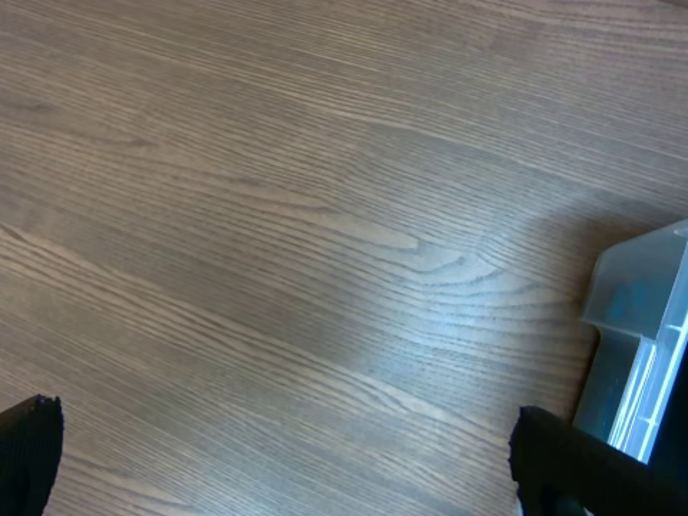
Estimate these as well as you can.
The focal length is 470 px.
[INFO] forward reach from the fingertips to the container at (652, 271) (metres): 0.18
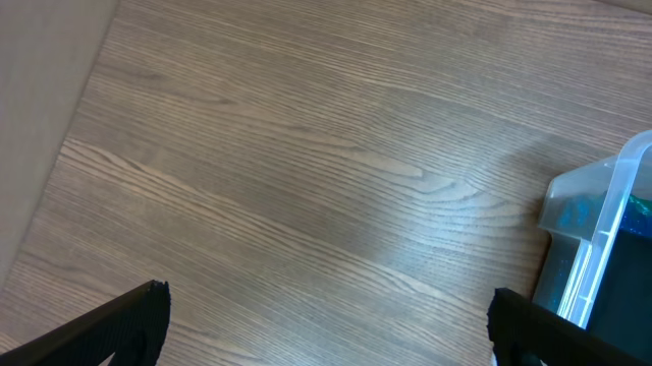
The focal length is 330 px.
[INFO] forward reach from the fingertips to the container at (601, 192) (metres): 0.16
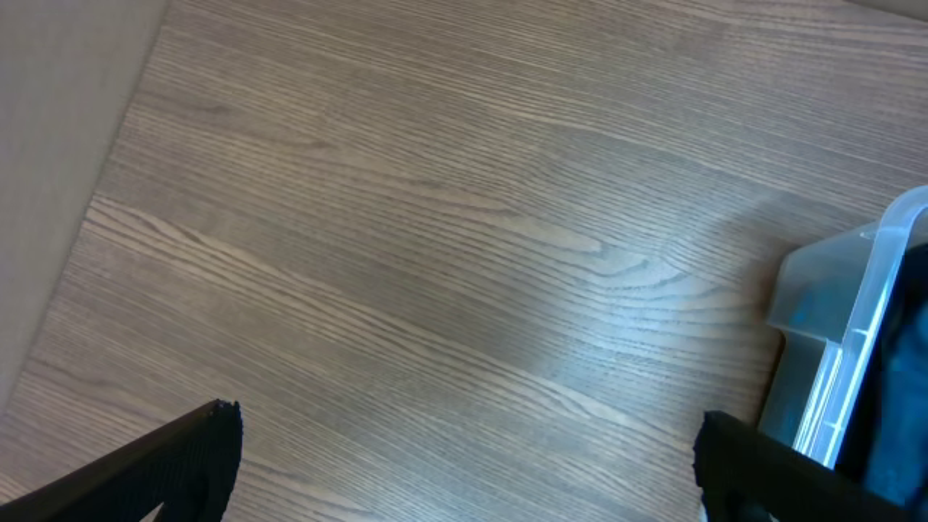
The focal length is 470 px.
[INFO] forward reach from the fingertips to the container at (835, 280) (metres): 0.18
